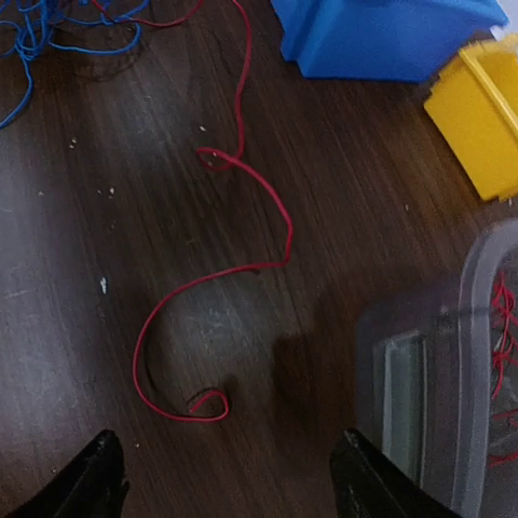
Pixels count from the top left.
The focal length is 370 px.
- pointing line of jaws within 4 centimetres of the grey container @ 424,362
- No
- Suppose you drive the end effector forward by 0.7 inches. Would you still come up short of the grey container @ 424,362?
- Yes
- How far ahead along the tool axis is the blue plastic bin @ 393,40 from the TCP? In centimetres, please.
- 20.2 centimetres in the pointing direction.
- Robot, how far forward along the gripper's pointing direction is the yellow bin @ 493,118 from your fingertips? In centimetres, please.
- About 17.4 centimetres, forward only.
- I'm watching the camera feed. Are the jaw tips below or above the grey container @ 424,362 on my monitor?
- The jaw tips appear below the grey container @ 424,362 in the image.
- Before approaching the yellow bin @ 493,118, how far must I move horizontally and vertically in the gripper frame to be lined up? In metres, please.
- Shift 0.204 metres to the right and 0.099 metres up.
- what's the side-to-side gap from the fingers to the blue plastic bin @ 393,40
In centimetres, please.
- About 12.4 centimetres to the right.
